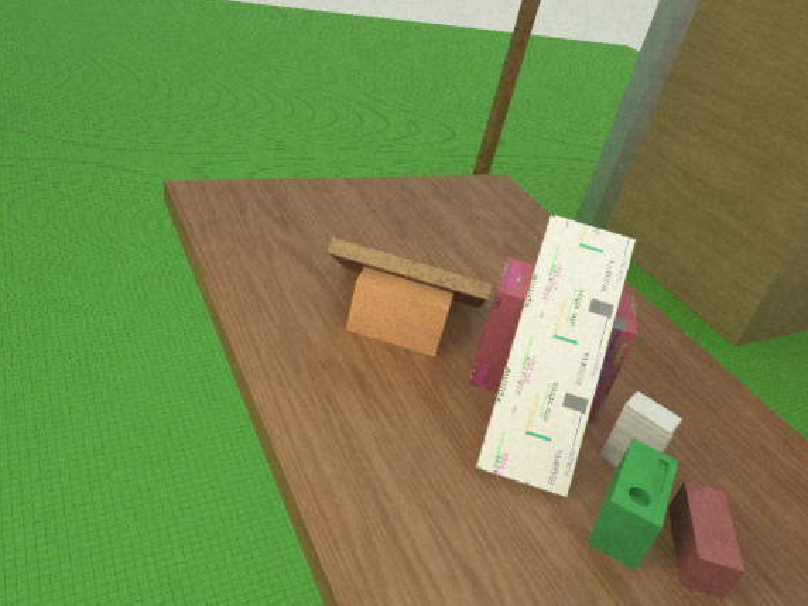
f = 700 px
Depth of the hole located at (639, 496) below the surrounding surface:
1 cm
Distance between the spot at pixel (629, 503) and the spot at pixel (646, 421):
9 cm
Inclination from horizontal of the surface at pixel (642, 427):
90 deg
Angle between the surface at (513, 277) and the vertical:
90 deg
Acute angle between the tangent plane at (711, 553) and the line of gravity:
89 deg
